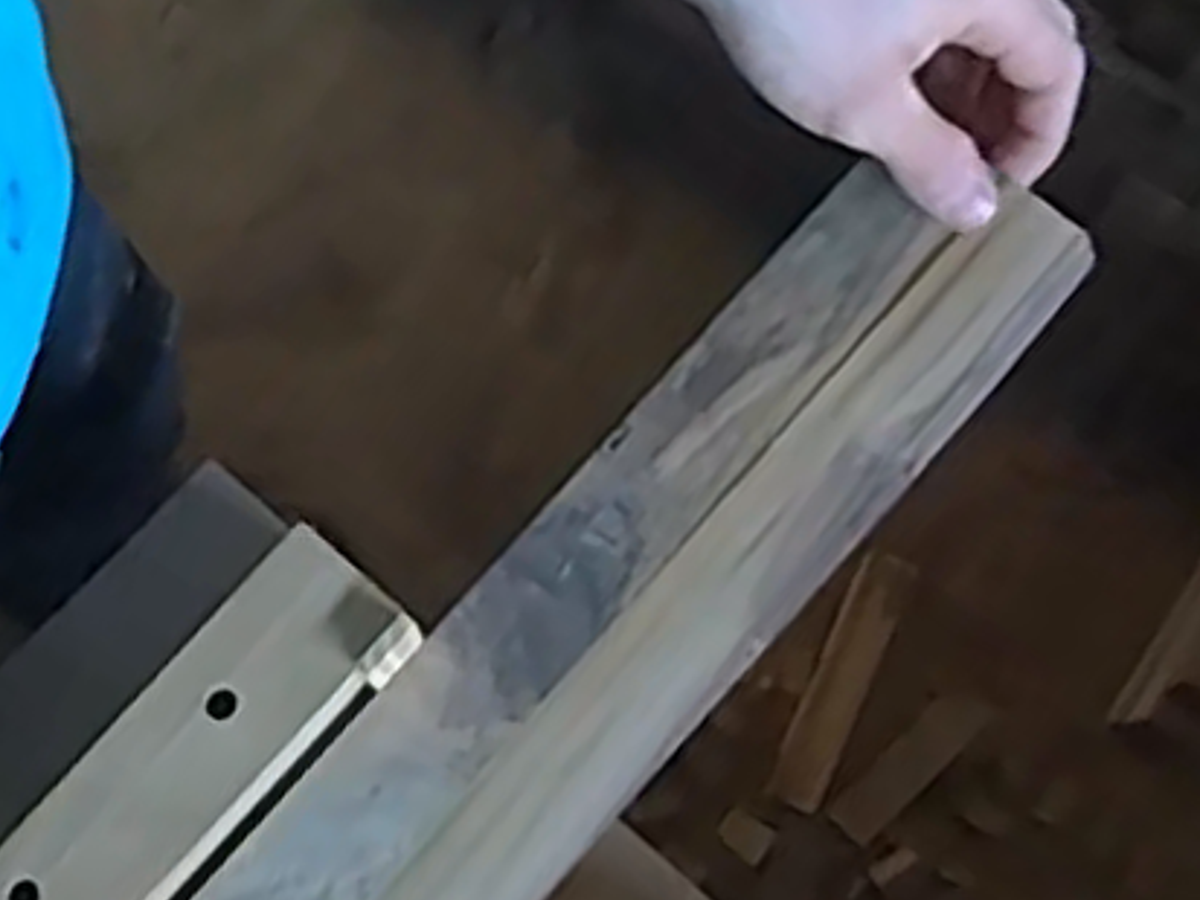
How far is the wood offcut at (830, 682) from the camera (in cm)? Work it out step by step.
Edges: (893, 554), (786, 807)
True size ≈ 21.0 cm
Size in the image = √((893 − 786)² + (807 − 554)²) = 275 px
Focal length ≈ 1670 px
Depth = focal length × true size ÷ size in the image = 1670 × 21.0 ÷ 275 = 127.5 cm
